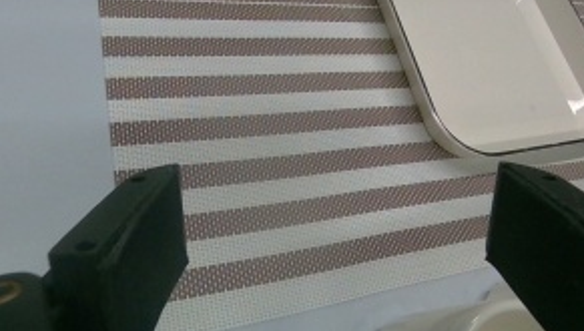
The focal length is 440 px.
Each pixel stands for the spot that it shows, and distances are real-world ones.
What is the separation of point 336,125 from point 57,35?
0.453 ft

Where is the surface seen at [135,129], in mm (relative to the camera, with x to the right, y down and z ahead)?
(-69, -16, 192)

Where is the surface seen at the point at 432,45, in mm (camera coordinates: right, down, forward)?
(87, -74, 266)

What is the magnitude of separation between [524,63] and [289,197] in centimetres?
19.6

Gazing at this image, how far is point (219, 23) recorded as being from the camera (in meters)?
0.23

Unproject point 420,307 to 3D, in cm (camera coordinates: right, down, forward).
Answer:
(6.0, 6.6, 20.1)

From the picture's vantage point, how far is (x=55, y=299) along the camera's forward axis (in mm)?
65

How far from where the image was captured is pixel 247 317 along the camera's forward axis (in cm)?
17.7

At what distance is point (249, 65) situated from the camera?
222mm

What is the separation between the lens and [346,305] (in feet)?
0.63

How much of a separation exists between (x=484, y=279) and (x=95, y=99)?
20.4cm

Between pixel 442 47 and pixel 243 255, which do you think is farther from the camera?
pixel 442 47

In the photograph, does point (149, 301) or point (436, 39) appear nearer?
point (149, 301)

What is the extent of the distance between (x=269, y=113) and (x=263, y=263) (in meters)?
0.07

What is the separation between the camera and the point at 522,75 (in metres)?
0.28

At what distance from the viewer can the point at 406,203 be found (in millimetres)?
220

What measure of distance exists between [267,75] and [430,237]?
11.6cm

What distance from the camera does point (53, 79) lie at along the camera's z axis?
0.19 m

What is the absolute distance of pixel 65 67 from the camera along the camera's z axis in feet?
0.63

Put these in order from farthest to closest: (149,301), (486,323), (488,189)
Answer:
1. (488,189)
2. (486,323)
3. (149,301)

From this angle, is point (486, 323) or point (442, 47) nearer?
point (486, 323)

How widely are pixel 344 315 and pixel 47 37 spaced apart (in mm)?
181

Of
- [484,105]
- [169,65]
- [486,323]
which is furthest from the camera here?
[484,105]
